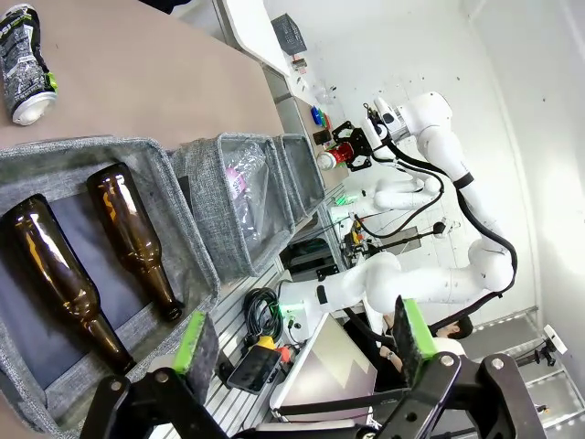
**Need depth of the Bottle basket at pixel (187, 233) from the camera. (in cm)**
40.1 centimetres

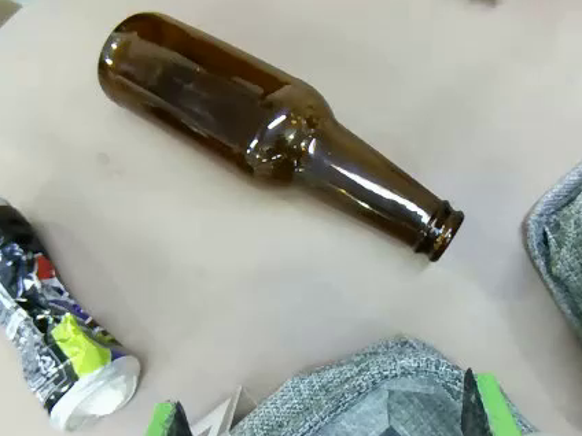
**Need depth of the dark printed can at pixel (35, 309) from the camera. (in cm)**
21.9 centimetres

